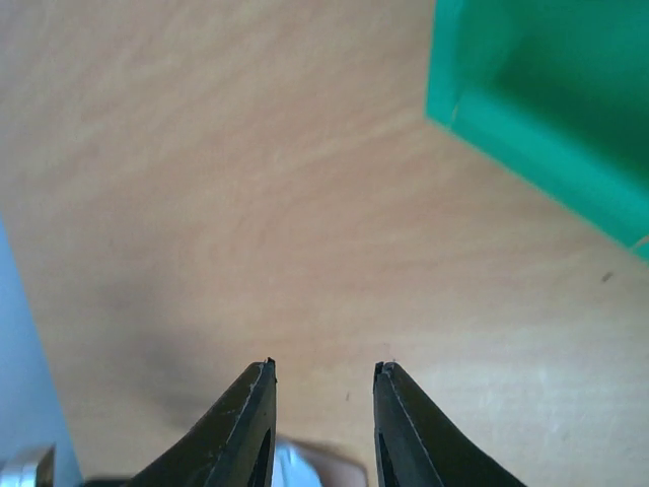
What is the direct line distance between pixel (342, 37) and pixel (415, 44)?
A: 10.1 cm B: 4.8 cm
B

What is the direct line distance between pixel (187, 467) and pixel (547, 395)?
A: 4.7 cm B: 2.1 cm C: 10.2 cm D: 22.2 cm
D

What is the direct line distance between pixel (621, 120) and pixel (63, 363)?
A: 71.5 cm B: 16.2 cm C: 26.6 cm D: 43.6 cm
A

